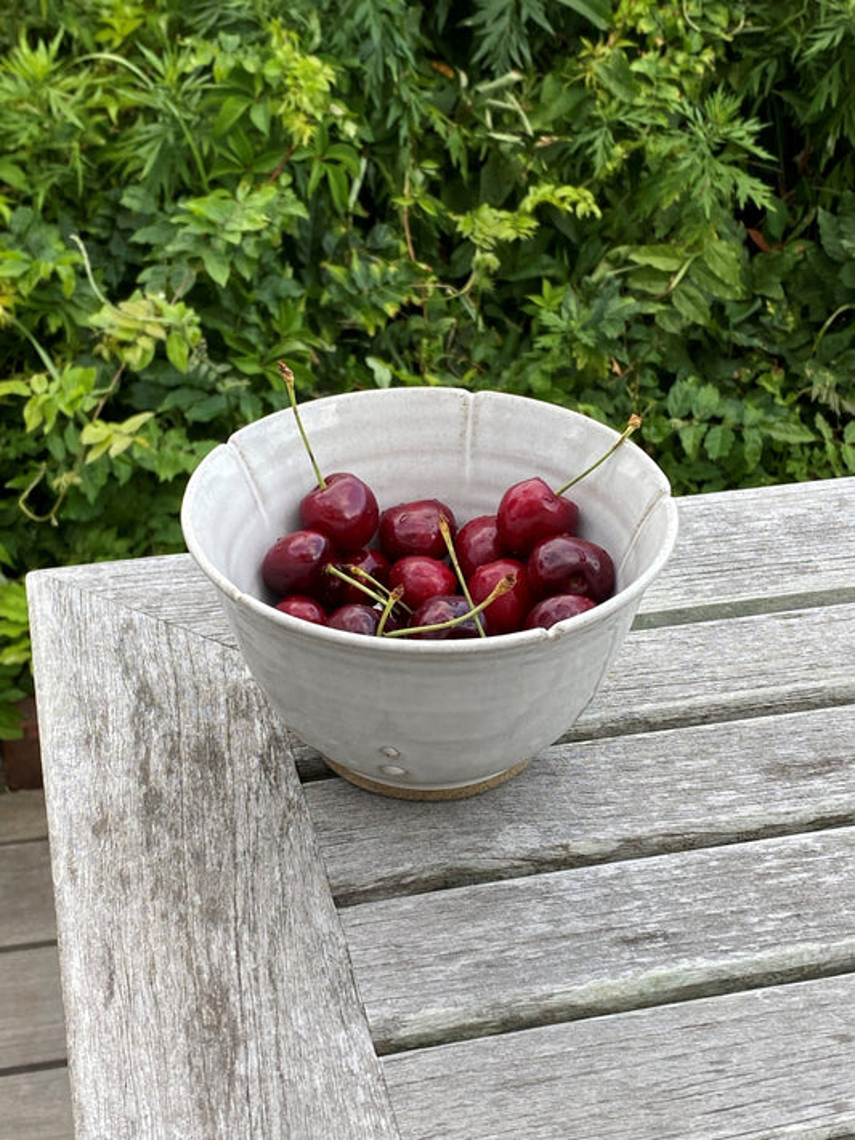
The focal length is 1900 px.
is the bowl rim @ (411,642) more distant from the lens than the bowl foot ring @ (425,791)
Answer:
No.
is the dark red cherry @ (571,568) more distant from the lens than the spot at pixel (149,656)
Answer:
No.
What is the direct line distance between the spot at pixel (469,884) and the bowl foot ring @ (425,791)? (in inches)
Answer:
~1.5 inches.
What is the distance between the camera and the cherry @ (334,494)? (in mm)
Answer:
~613 millimetres.
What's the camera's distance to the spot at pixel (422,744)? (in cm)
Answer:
~56.2 centimetres.
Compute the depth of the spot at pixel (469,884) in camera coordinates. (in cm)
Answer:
~58.2 centimetres.
